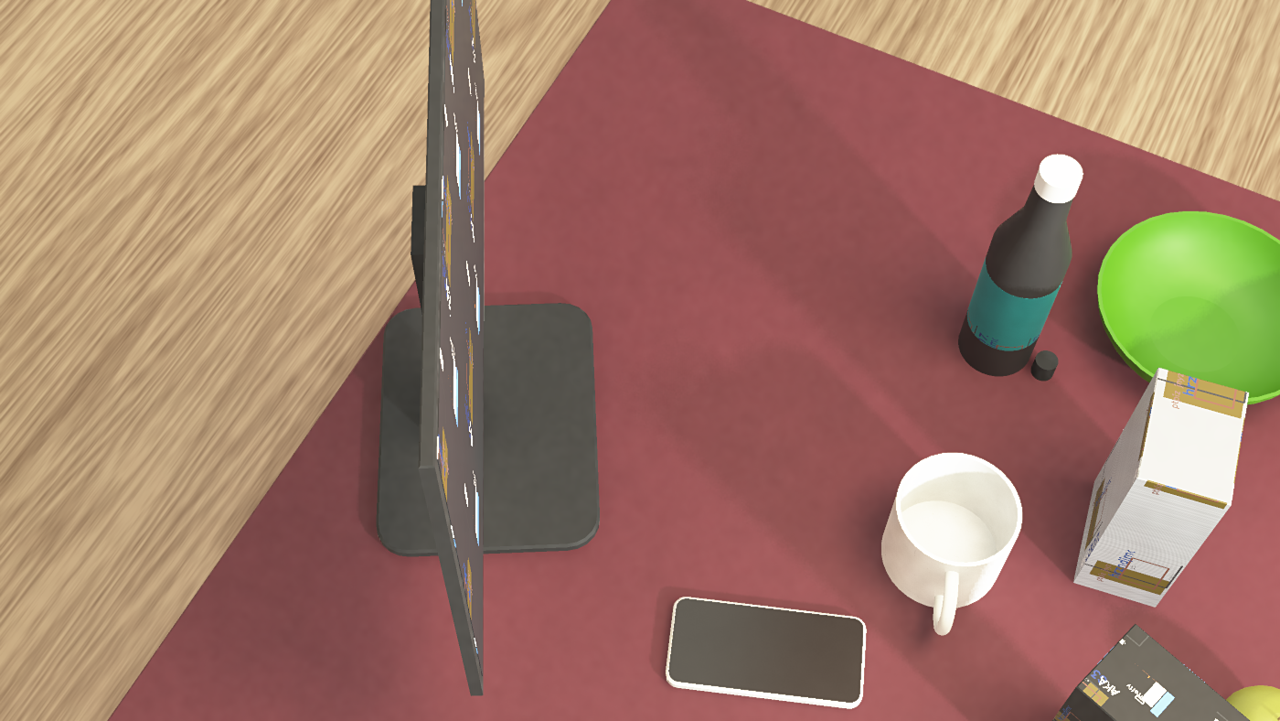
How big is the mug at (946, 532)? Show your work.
Actual size: about 11.4 cm
Endpoints: (895, 585), (1003, 474)
Apparent size = sqrt((1003 - 895)^2 + (585 - 474)^2) = 155 px
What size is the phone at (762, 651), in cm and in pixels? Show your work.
Actual size: about 14.2 cm
Endpoints: (669, 640), (863, 664)
Apparent size = sqrt((863 - 669)^2 + (664 - 640)^2) = 195 px
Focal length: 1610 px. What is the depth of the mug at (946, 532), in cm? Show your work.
Depth = focal length * actual size / apparent size = 1610 * 11.4 / 155 = 118.4 cm
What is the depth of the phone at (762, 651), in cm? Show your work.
Depth = focal length * actual size / apparent size = 1610 * 14.2 / 195 = 117.2 cm
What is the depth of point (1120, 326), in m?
1.317
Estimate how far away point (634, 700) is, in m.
1.162
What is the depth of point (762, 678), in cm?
116.3
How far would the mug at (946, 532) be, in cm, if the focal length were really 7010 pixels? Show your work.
Depth = focal length * actual size / apparent size = 7010 * 11.4 / 155 = 515.6 cm
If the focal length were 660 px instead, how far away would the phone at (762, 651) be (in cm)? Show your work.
Depth = focal length * actual size / apparent size = 660 * 14.2 / 195 = 48.1 cm
